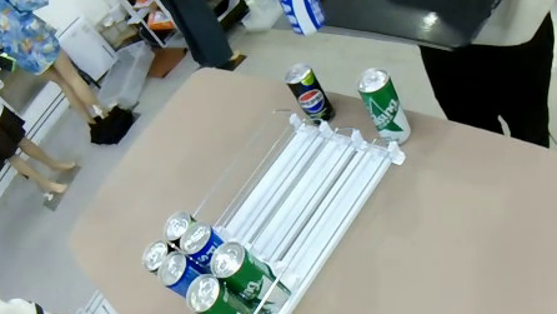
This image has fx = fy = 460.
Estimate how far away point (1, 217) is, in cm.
335.3
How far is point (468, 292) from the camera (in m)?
0.57
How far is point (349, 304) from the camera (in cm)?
63.1
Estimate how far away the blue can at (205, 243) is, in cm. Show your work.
Actual size: about 5.4 cm
Endpoints: (189, 260), (217, 232)
Size in pixels = sqrt((217 - 189)^2 + (260 - 232)^2) = 40 px
Depth = focal length * actual size / size in pixels = 460 * 5.4 / 40 = 62.1 cm
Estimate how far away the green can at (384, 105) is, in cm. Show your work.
Actual size: about 4.8 cm
Endpoints: (370, 113), (398, 99)
Size in pixels = sqrt((398 - 370)^2 + (113 - 99)^2) = 31 px
Depth = focal length * actual size / size in pixels = 460 * 4.8 / 31 = 71.2 cm
